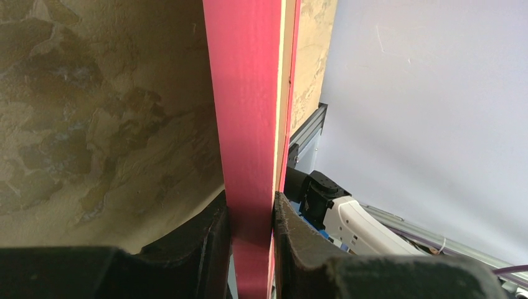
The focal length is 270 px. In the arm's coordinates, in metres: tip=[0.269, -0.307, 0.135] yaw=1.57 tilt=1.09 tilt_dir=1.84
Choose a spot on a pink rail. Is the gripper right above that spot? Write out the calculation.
Pink rail: pixel (249, 119)
Going straight down, the gripper lands at: (112, 139)
Offset right in the image ≈ -0.022 m (as if seen from straight overhead; perspective puts the point's pixel right of the landing spot)
Offset up in the image ≈ 0.061 m
Image right, in the arm's axes = (cos(yaw), sin(yaw)) = (cos(1.57), sin(1.57)) = (0.001, 1.000)
Image up, in the arm's axes = (-sin(yaw), cos(yaw)) = (-1.000, 0.001)
Move = offset right * image right + offset up * image up = -0.022 * (0.001, 1.000) + 0.061 * (-1.000, 0.001) = (-0.061, -0.022) m
Goal = tip + move = (0.269, -0.307) + (-0.061, -0.022) = (0.208, -0.329) m
Distance to move = sqrt((-0.061)^2 + (-0.022)^2) = 0.065 m
Lined up (within 0.02 m)? 0.065 >= 0.02, so no
